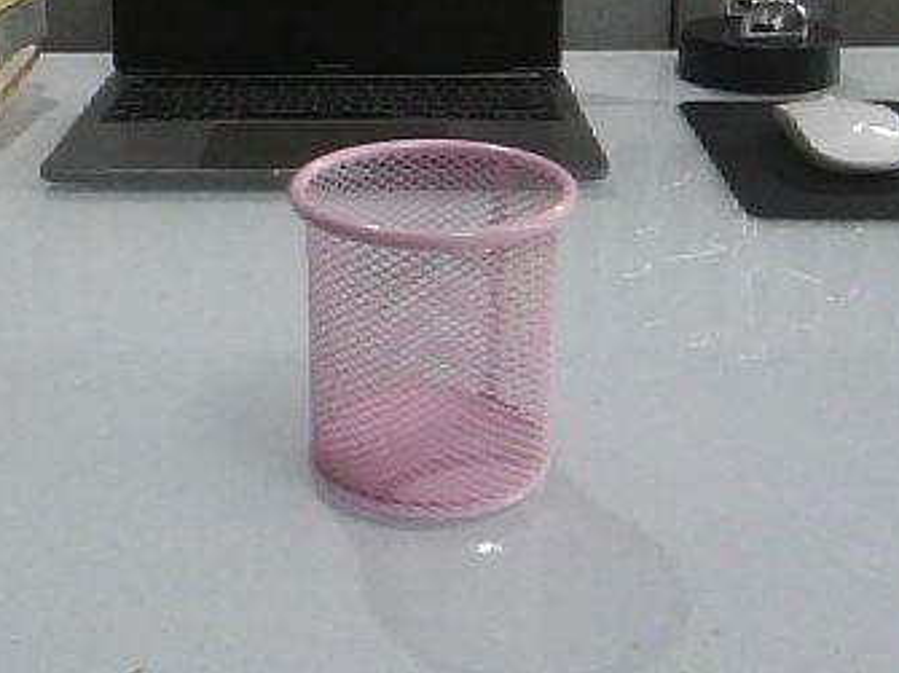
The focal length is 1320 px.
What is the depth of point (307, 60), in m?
0.886
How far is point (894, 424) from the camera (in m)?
0.466
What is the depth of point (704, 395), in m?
0.484
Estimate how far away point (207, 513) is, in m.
0.419
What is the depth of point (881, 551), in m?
0.398
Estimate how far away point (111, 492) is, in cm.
43.0
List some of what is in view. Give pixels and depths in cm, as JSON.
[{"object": "pink mesh pen holder", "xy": [433, 264], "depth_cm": 38.1}, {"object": "white computer mouse", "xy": [849, 135], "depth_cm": 69.1}, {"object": "ferris wheel desk toy", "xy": [766, 41], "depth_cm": 85.6}]
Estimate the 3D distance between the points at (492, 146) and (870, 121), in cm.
34.2
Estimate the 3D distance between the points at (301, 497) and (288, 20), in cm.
52.1
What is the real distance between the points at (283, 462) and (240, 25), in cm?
49.8
